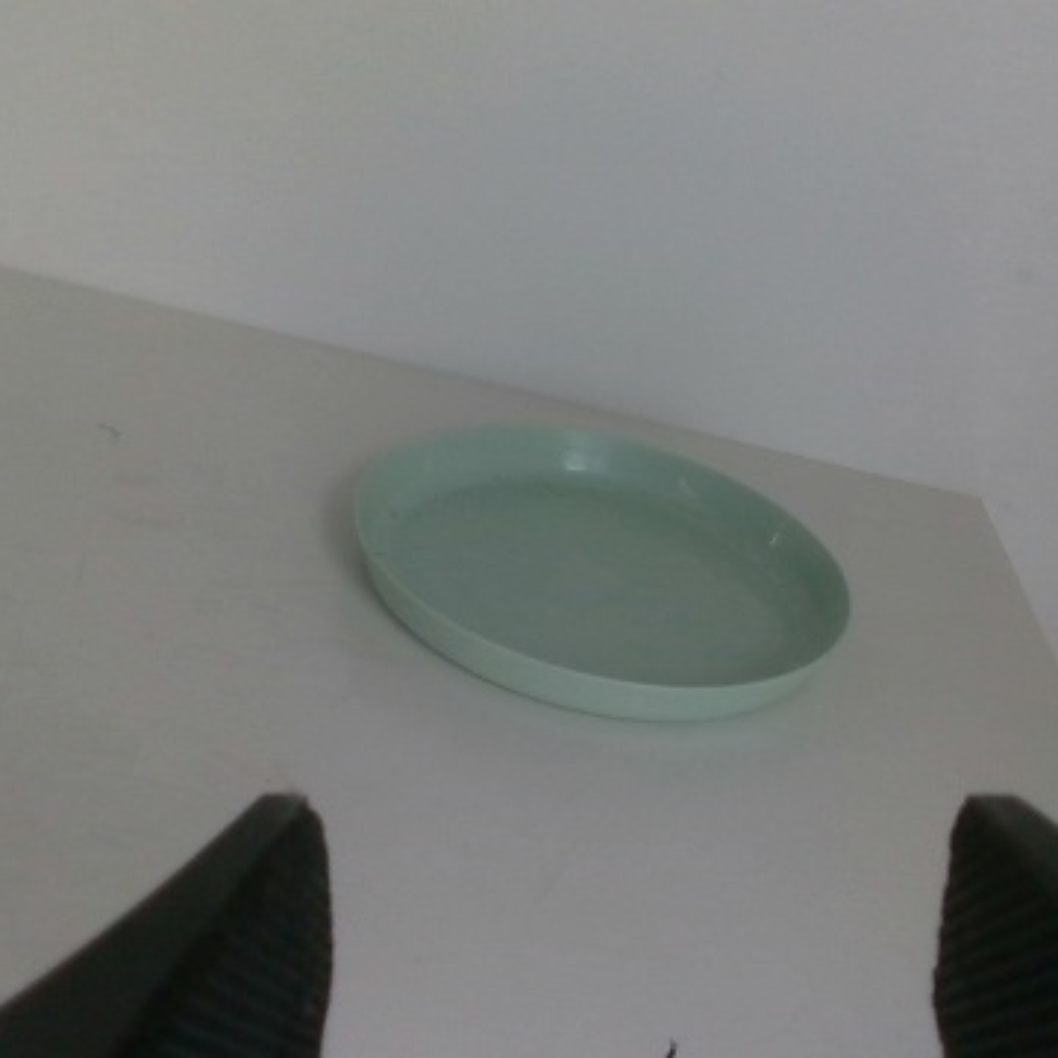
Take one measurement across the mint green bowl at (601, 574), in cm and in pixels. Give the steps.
Real span: about 18.2 cm
Edges: (354, 506), (836, 639)
Apparent span = sqrt((836 - 354)^2 + (639 - 506)^2) = 500 px
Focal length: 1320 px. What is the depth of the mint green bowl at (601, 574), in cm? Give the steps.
Depth = focal length * real span / apparent span = 1320 * 18.2 / 500 = 48.0 cm
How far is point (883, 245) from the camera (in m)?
0.613
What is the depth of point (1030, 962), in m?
0.099
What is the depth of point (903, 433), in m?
0.657
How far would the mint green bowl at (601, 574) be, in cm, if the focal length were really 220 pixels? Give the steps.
Depth = focal length * real span / apparent span = 220 * 18.2 / 500 = 8.0 cm
